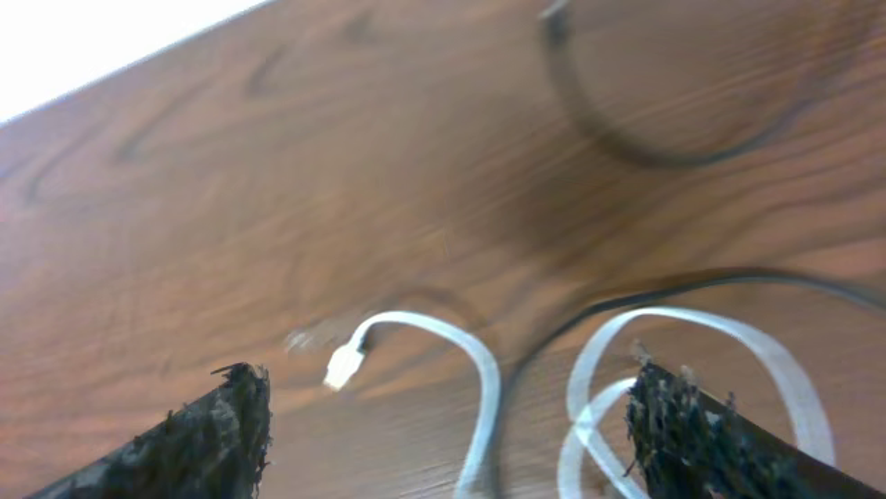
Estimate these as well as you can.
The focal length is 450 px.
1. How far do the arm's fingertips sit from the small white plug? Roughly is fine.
192 mm
